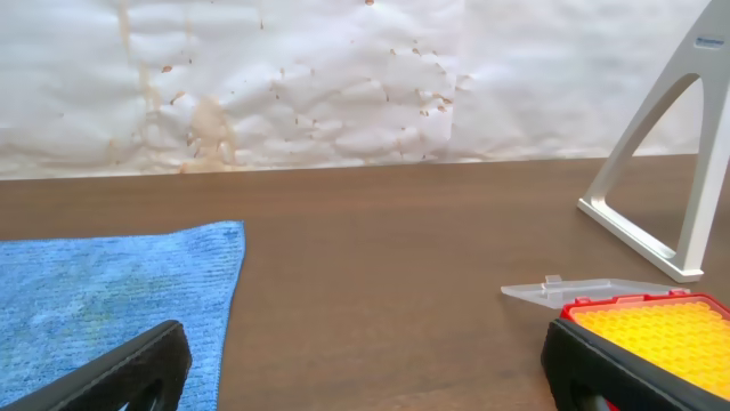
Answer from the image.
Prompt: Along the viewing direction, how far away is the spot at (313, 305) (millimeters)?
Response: 343

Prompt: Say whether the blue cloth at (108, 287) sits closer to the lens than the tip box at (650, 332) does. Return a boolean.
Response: false

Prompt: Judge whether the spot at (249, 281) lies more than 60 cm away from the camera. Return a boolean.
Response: false

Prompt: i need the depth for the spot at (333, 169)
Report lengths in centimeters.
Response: 61.1

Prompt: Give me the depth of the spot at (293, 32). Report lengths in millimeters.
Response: 531

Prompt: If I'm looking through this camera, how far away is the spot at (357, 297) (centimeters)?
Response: 35.4

